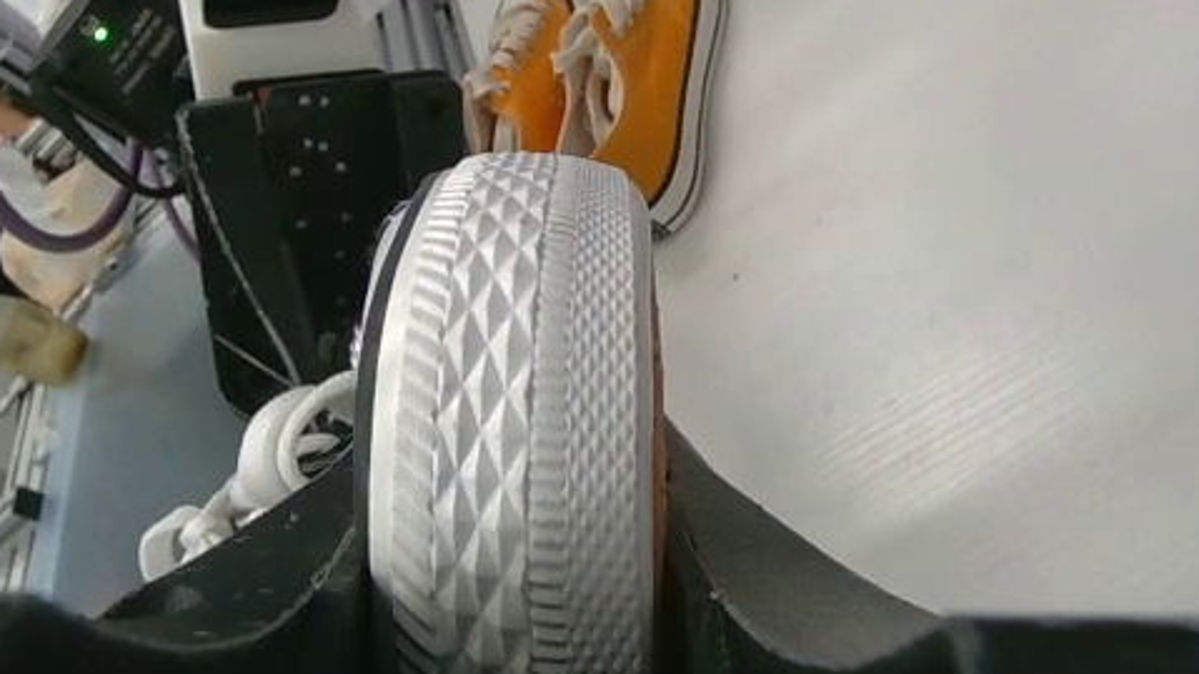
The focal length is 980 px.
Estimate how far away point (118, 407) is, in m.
0.878
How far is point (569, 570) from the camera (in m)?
0.082
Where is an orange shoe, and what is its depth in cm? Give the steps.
Location: (639, 51)
Endpoints: (556, 57), (710, 78)
Span in pixels = sqrt((710 - 556)^2 + (78 - 57)^2) = 155 px
True span: about 8.9 cm
Distance from the camera = focal length * true span / span in pixels = 980 * 8.9 / 155 = 56.3 cm
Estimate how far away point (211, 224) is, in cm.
30.0
